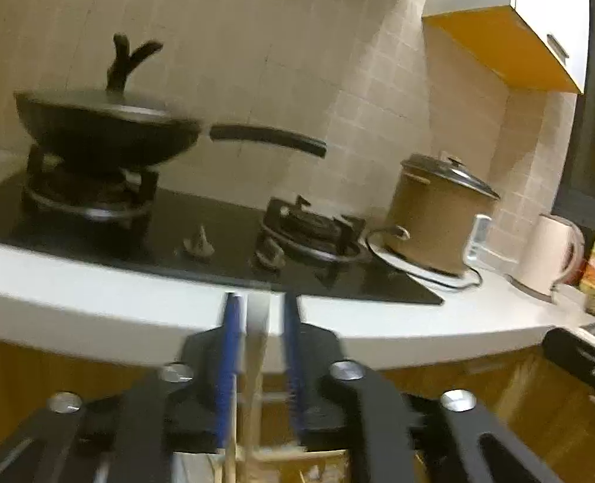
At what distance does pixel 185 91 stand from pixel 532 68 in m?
1.075

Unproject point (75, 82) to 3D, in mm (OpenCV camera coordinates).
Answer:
(-486, -347, 634)

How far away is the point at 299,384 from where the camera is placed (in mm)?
79

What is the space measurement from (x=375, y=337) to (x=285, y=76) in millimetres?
680

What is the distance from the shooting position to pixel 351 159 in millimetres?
986

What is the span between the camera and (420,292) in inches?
23.30

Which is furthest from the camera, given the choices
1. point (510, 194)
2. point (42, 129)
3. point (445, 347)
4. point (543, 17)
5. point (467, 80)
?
point (510, 194)

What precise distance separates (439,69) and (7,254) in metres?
1.183

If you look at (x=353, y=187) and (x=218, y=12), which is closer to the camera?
(x=218, y=12)

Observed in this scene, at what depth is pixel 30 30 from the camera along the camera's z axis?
53.9 centimetres

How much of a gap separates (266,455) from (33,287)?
23.8 cm

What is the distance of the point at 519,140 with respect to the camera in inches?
44.49

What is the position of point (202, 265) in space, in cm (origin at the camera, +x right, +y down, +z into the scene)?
(-11.2, 2.9, 42.1)

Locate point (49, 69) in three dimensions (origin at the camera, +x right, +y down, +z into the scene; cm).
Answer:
(-54.1, -37.5, 59.6)

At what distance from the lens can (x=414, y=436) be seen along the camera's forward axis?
6.9 cm

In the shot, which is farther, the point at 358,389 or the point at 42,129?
the point at 42,129

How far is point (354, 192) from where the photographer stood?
1030 mm

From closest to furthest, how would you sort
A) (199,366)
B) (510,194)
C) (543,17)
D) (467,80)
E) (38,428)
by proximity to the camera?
(38,428)
(199,366)
(543,17)
(467,80)
(510,194)

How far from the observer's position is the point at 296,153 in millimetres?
917

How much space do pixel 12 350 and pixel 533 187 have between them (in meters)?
1.449

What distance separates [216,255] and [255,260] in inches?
2.04

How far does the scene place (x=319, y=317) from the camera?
40.4 cm
